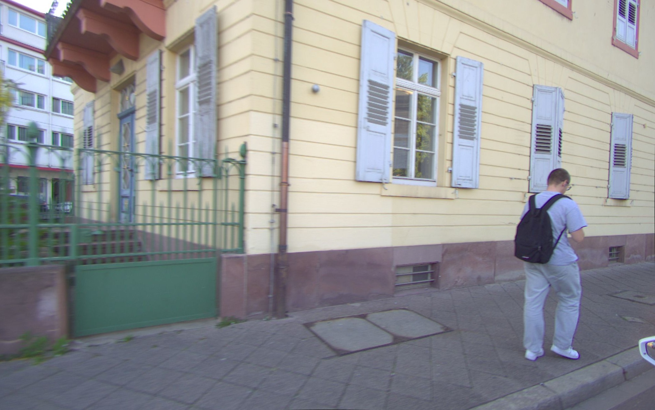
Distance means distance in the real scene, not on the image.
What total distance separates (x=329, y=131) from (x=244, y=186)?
1280mm

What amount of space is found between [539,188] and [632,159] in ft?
29.2

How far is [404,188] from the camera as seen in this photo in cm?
499

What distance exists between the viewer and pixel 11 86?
320 centimetres

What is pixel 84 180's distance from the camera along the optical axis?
8731mm

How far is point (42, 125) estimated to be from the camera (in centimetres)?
2849

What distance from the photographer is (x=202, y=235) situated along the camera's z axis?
146 inches

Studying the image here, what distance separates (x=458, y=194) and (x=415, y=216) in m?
1.01

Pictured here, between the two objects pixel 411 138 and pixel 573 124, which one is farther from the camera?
pixel 573 124

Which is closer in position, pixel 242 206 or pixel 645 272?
pixel 242 206

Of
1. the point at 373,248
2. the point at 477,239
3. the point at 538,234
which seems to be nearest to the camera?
the point at 538,234

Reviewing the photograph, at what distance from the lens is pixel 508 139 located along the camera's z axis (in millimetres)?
6290

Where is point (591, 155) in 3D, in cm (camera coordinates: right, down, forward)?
(623, -118, 799)

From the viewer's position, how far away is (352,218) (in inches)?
180

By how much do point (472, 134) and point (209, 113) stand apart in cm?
413

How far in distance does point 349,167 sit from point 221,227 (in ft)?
5.94

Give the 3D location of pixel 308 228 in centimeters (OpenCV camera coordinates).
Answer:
(-27, 25, 422)

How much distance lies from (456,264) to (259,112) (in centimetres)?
397

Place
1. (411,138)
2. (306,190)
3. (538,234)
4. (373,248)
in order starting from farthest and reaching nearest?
(411,138)
(373,248)
(306,190)
(538,234)

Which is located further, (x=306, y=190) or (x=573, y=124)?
(x=573, y=124)

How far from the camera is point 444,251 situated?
5.49m

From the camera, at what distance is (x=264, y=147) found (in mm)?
3923

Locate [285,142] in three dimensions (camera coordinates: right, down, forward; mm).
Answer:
(-519, -726, 3908)
